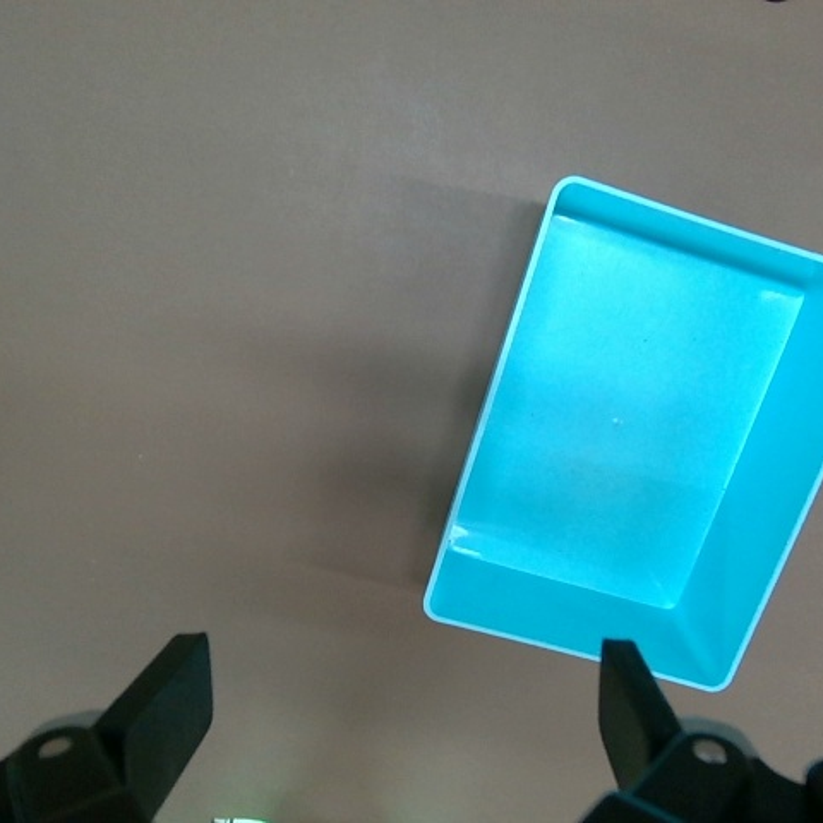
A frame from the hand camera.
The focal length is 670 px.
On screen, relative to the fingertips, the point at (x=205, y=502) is higher.
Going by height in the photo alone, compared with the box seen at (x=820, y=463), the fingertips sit lower.
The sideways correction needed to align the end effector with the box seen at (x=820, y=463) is 27.1 cm right.
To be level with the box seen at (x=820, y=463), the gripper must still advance 29.8 cm.
